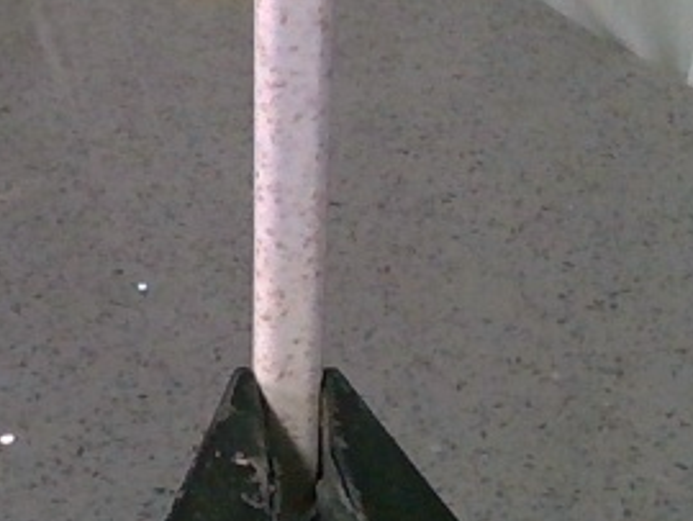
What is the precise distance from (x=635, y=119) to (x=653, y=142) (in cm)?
1.7

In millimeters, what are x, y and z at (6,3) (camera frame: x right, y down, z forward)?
(-212, -161, 608)

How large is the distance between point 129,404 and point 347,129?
170mm

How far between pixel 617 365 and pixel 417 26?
0.230 m

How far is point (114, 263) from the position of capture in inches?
16.46

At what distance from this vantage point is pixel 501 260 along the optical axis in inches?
15.47

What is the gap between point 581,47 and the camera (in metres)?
0.488

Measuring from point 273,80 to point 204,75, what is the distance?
443 millimetres

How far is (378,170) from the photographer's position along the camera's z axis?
440 millimetres

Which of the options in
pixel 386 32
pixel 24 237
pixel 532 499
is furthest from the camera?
pixel 386 32

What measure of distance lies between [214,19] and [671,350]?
1.025 ft

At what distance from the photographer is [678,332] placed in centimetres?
36.1

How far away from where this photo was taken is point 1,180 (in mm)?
471

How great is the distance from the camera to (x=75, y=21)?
0.578 metres

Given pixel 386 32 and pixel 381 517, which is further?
pixel 386 32

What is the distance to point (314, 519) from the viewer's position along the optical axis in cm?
8.9

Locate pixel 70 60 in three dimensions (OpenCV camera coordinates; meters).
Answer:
(-0.152, -0.111, 0.546)

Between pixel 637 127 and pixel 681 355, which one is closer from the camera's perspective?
pixel 681 355

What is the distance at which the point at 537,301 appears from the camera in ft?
1.235

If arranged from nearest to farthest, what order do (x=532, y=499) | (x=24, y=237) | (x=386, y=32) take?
(x=532, y=499) → (x=24, y=237) → (x=386, y=32)

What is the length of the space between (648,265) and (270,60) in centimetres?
32.1

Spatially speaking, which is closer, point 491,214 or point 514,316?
point 514,316

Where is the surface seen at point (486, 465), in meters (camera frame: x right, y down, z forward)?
(0.041, 0.062, 0.330)
